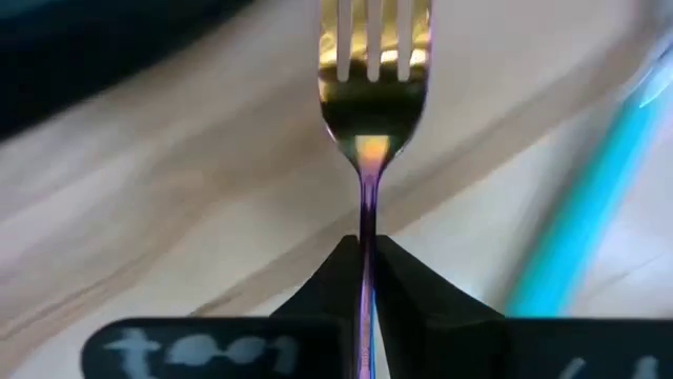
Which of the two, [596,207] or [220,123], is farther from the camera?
[596,207]

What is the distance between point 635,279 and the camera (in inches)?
6.54

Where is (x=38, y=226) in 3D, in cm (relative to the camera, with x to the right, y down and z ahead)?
(-10.5, 1.2, 11.7)

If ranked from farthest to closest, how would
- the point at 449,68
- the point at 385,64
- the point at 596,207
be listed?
the point at 596,207
the point at 449,68
the point at 385,64

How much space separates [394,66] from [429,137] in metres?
0.039

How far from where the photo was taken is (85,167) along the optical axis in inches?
4.49

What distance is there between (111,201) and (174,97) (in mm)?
43

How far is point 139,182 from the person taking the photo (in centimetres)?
11.8

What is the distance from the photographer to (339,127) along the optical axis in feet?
0.332

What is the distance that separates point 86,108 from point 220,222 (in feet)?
0.185

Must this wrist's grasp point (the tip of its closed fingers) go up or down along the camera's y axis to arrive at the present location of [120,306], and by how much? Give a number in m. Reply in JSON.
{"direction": "down", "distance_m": 0.025}

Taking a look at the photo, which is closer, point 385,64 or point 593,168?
point 385,64

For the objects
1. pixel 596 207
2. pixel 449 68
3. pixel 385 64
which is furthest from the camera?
pixel 596 207

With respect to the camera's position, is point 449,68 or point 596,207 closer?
point 449,68

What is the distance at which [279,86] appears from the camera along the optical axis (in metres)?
0.115

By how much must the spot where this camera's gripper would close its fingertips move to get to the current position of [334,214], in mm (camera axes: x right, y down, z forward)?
(-12, -11, 23)

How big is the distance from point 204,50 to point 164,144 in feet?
0.113

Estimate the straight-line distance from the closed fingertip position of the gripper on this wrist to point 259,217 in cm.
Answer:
4.5

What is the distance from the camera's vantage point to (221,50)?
0.360ft

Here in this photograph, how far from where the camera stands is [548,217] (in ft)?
0.483

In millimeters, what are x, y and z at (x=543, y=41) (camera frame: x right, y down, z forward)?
(75, -55, 123)

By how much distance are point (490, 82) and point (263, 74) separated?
0.082m

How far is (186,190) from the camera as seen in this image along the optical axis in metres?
0.122

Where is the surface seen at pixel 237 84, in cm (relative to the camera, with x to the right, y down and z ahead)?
(-3.4, -3.6, 11.4)

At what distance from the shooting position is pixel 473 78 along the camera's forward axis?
0.407 feet

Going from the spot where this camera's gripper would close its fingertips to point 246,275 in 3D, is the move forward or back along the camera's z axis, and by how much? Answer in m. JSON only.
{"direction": "forward", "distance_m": 0.026}

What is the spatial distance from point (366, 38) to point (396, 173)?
0.052 m
